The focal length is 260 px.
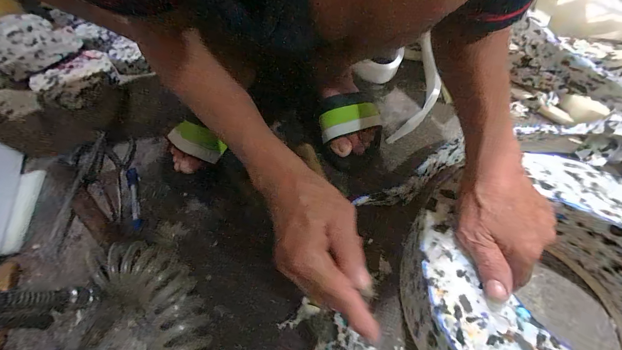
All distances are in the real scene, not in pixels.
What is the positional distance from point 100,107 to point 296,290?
1.755 feet

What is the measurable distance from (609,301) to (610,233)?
9.3 centimetres

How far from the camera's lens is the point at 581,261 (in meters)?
0.320

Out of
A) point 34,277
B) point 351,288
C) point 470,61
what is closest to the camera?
point 351,288

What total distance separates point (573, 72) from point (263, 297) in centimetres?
58.1

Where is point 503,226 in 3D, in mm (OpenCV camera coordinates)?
(172, 46, 236)

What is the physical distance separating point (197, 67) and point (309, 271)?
0.226 metres

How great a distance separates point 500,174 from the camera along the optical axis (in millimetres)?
242

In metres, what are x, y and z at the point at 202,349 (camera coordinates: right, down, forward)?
(-0.116, 0.187, 0.283)

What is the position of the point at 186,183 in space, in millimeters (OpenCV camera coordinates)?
(-201, 14, 428)

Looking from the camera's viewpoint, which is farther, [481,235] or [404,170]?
[404,170]

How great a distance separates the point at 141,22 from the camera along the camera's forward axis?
0.864 ft

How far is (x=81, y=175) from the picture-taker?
1.429 feet

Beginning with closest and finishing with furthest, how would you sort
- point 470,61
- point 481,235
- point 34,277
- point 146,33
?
point 481,235
point 146,33
point 470,61
point 34,277

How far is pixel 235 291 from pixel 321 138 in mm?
272

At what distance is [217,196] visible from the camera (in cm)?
41.5

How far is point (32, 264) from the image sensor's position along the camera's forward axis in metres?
0.349

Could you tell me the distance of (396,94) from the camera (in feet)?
1.810

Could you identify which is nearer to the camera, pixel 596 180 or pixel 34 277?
pixel 596 180

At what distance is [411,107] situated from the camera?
524 millimetres

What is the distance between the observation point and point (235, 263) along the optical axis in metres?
0.343

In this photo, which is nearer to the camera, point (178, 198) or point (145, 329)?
point (145, 329)

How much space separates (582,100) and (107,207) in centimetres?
80.6
